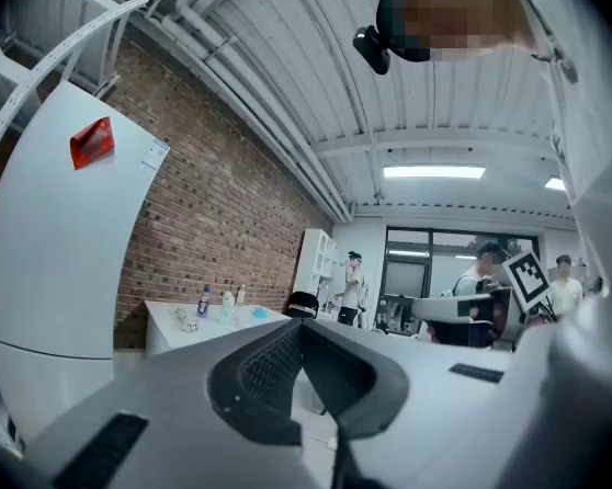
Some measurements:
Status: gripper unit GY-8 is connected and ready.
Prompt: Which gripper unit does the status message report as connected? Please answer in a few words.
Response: Unit GY-8

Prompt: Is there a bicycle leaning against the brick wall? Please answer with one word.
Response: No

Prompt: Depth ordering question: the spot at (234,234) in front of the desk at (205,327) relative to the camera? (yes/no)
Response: No.

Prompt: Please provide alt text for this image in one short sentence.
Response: A wide-angle view past a dark gripper shows a room with a brick wall, a white refrigerator and several people.

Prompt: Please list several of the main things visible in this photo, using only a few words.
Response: Gripper, refrigerator, brick wall, bottles, people, ceiling lights

